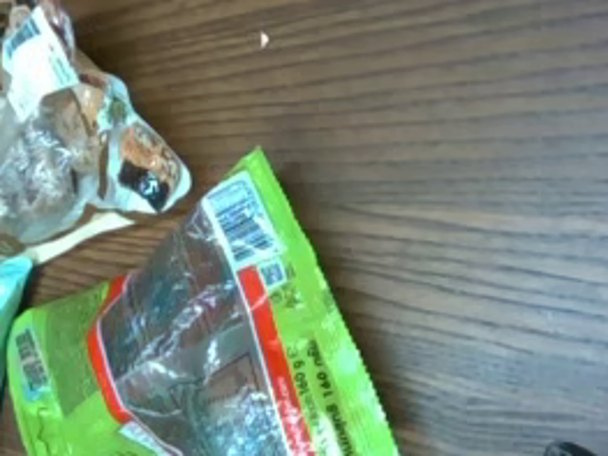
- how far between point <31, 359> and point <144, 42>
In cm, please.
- approximately 18.0 cm
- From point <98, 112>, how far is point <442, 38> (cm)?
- approximately 16.2 cm
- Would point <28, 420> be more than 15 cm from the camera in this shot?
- yes
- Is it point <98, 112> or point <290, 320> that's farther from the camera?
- point <98, 112>
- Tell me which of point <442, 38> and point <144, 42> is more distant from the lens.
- point <144, 42>
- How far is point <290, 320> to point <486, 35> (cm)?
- approximately 14.7 cm
